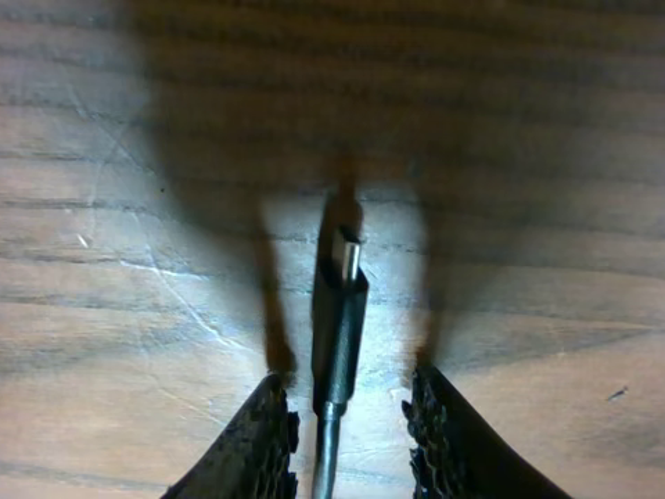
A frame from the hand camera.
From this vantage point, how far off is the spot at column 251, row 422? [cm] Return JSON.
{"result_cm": 7.4}
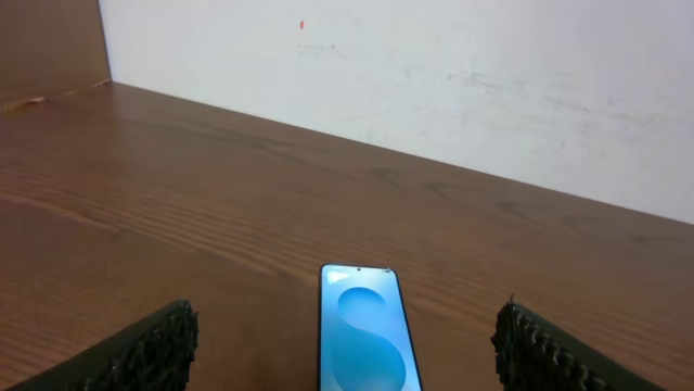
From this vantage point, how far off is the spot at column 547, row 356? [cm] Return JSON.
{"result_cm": 7.2}
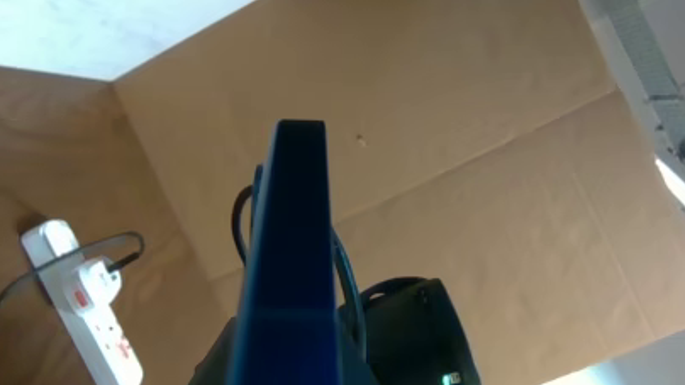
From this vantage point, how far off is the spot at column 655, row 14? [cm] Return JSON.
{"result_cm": 266.0}
